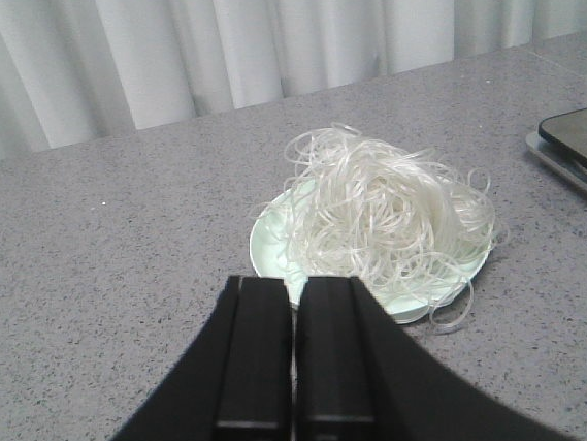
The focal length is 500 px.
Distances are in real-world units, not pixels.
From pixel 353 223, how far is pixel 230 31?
0.40m

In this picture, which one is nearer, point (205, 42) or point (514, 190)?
point (514, 190)

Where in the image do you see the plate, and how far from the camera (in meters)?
[269, 249], 0.411 meters

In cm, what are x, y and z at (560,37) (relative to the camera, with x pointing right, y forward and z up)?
(37.9, 70.9, 25.9)

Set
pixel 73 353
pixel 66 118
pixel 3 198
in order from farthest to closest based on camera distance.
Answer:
pixel 66 118
pixel 3 198
pixel 73 353

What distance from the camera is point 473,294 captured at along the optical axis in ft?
1.14

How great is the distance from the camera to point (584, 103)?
1.777 ft

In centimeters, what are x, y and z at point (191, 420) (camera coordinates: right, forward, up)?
(-1.4, 6.9, -2.7)

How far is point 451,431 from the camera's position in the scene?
0.212 feet

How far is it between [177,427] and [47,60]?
65.8 centimetres

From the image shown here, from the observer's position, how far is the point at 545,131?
1.420 ft

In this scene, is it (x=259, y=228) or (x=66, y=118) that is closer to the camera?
(x=259, y=228)

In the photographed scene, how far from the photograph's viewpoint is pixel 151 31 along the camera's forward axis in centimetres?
62.5

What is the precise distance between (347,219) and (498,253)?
124 millimetres

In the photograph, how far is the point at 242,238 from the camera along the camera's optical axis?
0.44 metres

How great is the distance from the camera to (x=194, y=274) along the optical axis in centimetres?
41.4

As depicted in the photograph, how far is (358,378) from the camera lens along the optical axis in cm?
8.5

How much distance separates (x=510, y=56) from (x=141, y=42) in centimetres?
48.8

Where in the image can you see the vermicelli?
[388, 212]
